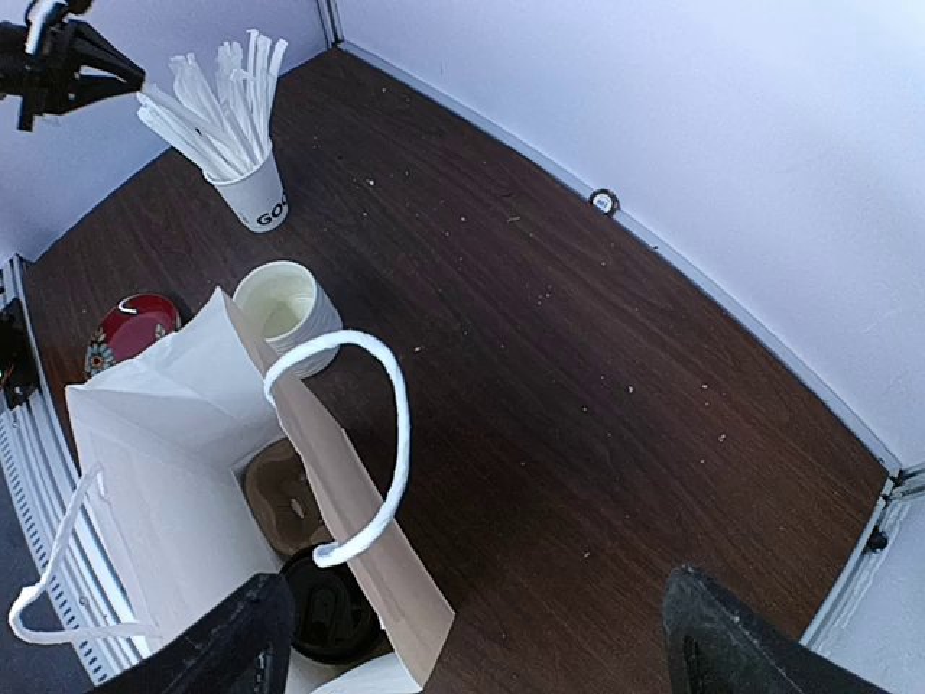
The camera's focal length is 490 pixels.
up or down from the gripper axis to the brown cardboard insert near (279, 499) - Down
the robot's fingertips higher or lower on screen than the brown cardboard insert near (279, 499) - Lower
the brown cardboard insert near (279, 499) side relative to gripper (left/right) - Left
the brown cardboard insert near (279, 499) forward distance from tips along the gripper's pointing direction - 25.2 centimeters
